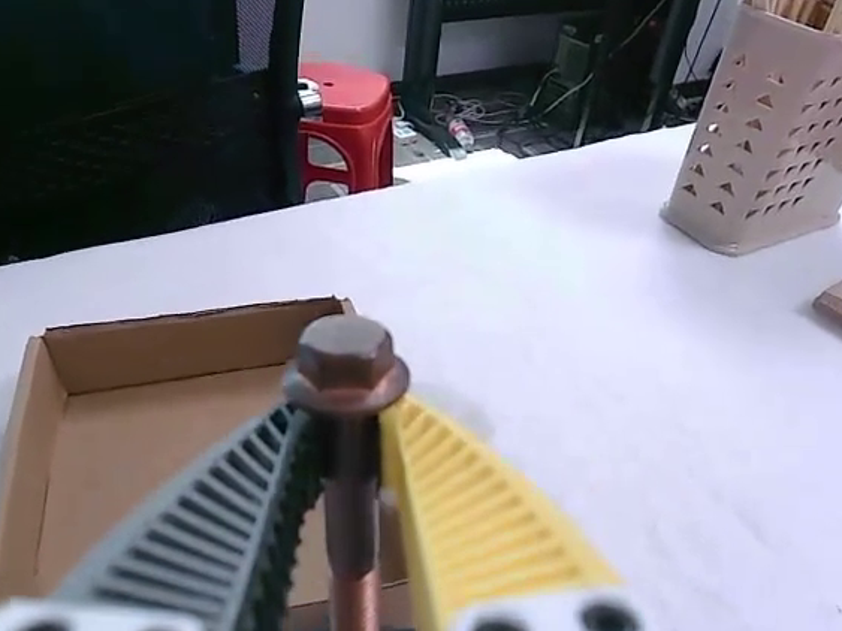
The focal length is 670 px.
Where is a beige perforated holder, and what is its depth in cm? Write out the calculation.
Location: (758, 139)
Opposite edges: (735, 253), (819, 32)
Size in pixels = √((819 − 735)² + (253 − 32)²) = 236 px
Real size ≈ 15.1 cm
Depth = focal length × real size / size in pixels = 670 × 15.1 / 236 = 42.9 cm
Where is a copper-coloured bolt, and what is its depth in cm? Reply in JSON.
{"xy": [352, 491], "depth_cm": 11.3}
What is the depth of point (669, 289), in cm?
44.5
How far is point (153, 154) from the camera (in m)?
0.797
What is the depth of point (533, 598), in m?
0.075
